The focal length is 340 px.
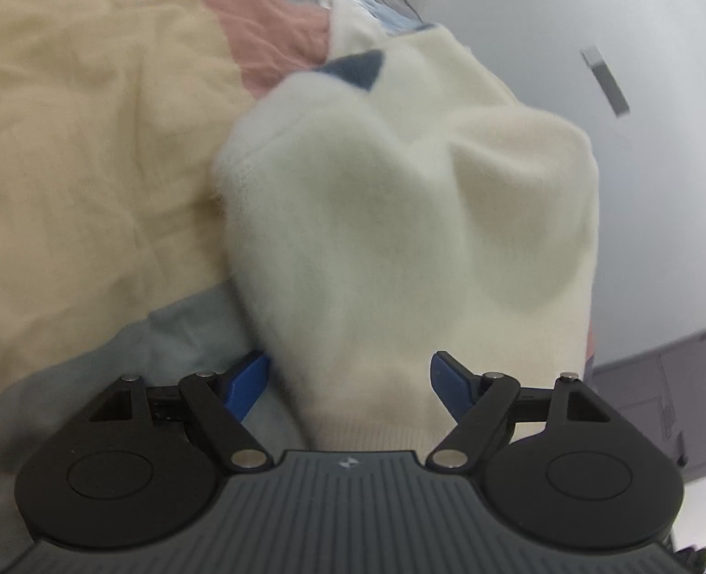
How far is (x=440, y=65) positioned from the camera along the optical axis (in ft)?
0.794

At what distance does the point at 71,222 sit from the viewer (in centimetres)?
9.1

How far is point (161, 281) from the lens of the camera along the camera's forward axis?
0.395 feet

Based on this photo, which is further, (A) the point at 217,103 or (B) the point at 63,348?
(A) the point at 217,103

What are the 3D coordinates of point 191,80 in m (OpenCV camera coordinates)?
(-0.086, -0.108, 0.141)

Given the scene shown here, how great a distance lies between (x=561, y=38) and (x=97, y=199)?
76.01 inches

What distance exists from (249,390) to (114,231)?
7.9 centimetres

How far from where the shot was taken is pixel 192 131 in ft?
0.450

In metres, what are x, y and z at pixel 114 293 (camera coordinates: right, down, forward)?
(-0.087, 0.003, 0.102)

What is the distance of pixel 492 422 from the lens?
7.4 cm

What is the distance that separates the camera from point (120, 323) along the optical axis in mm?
103

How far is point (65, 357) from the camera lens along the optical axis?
82 millimetres

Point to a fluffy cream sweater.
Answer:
[396,229]

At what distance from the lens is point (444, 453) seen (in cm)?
6.2

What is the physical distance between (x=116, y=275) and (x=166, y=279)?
0.022 meters

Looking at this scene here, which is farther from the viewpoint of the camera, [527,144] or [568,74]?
[568,74]

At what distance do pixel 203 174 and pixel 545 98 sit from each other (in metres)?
1.795

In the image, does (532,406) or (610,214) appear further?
(610,214)
